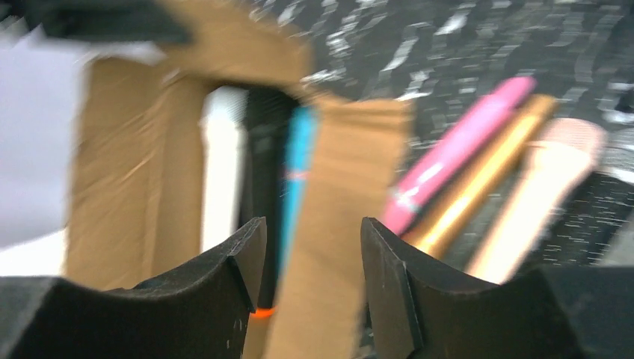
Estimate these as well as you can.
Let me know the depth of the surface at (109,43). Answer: ~202 mm
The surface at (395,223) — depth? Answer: ~323 mm
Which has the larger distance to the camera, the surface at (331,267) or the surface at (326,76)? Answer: the surface at (326,76)
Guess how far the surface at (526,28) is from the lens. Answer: ~342 mm
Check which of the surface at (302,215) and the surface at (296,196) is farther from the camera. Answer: the surface at (296,196)
